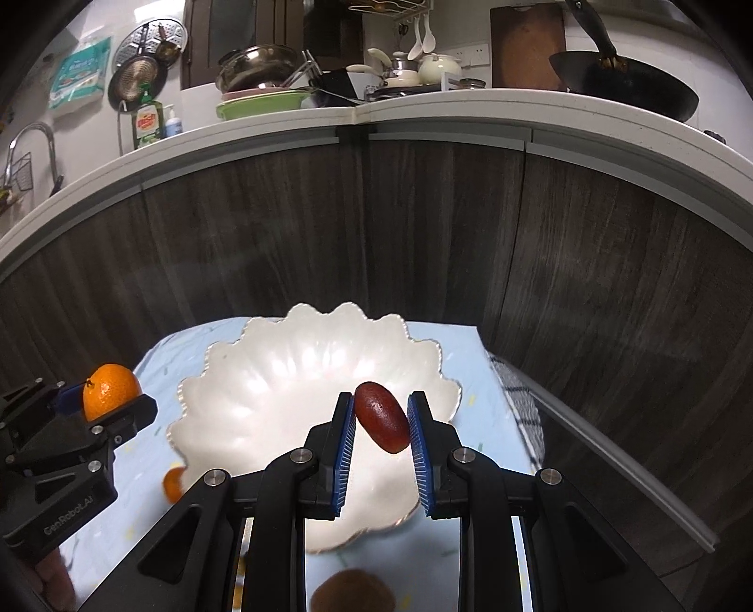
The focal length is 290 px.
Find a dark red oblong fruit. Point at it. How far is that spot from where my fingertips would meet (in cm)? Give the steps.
Where the fingertips would meet: at (382, 403), depth ≈ 12.9 cm
Dark red oblong fruit: at (377, 411), depth ≈ 10.4 cm
Ahead = object depth - fingertip depth = 10.4 - 12.9 = -2.5 cm
Right of the fingertips ≈ -0.2 cm
Down from the fingertips ≈ -0.4 cm
Straight-line distance = sqrt(ahead^2 + right^2 + down^2) = sqrt((-2.5)^2 + (-0.2)^2 + (-0.4)^2) = 2.5 cm
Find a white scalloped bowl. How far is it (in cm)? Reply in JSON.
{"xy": [265, 387], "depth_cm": 32.8}
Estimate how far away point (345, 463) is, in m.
0.080
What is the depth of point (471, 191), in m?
0.358
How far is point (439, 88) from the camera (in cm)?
67.6
